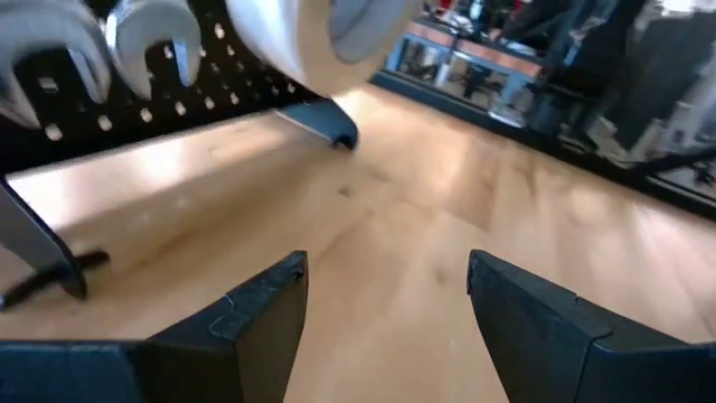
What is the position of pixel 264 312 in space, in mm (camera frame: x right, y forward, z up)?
(-18, 68, -20)

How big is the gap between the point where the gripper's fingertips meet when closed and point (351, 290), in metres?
0.092

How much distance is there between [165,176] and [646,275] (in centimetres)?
39.1

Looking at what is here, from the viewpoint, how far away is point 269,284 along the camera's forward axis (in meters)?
0.080

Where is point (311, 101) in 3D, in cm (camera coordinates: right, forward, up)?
(-4.8, 35.6, 10.2)

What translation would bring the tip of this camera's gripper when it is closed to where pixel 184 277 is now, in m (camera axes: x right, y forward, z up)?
(-0.094, 0.063, -0.016)

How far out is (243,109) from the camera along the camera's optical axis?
289 millimetres

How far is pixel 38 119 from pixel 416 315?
8.15 inches

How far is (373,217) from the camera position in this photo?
0.866 ft

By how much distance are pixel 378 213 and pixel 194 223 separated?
0.127 metres

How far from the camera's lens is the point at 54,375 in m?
0.035

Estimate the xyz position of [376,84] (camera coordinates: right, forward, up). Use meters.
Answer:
(0.028, 0.624, 0.207)

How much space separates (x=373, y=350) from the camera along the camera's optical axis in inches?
6.58

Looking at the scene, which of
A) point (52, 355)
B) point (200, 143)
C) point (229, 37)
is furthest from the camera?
point (200, 143)

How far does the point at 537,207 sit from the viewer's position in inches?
14.56

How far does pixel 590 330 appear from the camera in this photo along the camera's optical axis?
62 millimetres

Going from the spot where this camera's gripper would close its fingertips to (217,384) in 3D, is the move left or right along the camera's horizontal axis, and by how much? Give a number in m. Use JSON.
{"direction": "left", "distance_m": 0.030}

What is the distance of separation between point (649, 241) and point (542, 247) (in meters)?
0.176

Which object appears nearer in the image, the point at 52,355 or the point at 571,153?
the point at 52,355

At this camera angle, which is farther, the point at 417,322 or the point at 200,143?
the point at 200,143

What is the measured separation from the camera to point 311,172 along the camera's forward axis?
0.297 metres

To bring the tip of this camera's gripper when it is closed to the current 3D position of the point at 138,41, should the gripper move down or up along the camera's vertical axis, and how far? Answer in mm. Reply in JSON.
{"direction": "up", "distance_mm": 100}

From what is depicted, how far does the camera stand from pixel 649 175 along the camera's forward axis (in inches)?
20.28

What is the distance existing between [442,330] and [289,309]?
128mm

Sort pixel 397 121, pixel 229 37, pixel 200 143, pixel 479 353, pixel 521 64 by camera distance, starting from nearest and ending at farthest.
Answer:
1. pixel 479 353
2. pixel 229 37
3. pixel 200 143
4. pixel 397 121
5. pixel 521 64

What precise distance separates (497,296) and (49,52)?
210 mm

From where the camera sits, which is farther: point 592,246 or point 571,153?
point 571,153
